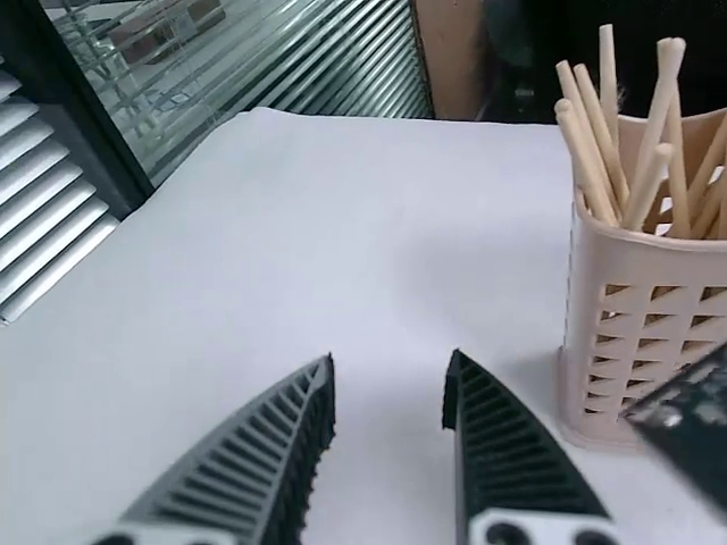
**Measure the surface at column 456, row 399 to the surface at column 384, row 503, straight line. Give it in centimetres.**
The actual distance between the surface at column 456, row 399 and the surface at column 384, row 503 is close to 18.3 centimetres.

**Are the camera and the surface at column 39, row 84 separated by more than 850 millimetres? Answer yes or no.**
No.

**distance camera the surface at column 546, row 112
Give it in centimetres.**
The range from the camera to the surface at column 546, row 112 is 74.4 centimetres.

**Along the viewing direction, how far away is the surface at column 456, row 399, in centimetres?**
The surface at column 456, row 399 appears at a camera distance of 11.8 centimetres.

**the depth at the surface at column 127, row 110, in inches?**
The distance between the lens and the surface at column 127, row 110 is 21.6 inches.

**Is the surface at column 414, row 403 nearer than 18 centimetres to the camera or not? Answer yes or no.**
No.

